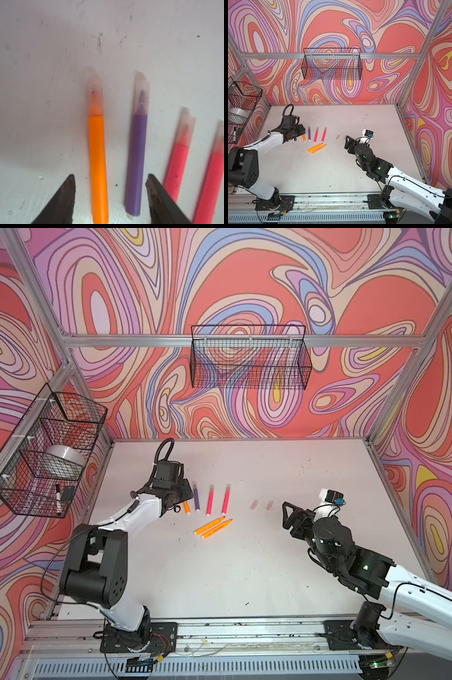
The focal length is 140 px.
[request] How far must I push the gripper forward so the fingertips line up with the orange pen at x=98, y=171?
[reply] Estimated 2.7 centimeters.
[request] whats the distance gripper tips -> the purple pen at x=136, y=165
[reply] Around 5.4 centimeters to the purple pen at x=136, y=165.
[request] Determine whether the orange pen at x=98, y=171 is positioned to the right of the gripper in the frame. Write 1 for yes and 0 for no.
[reply] 0
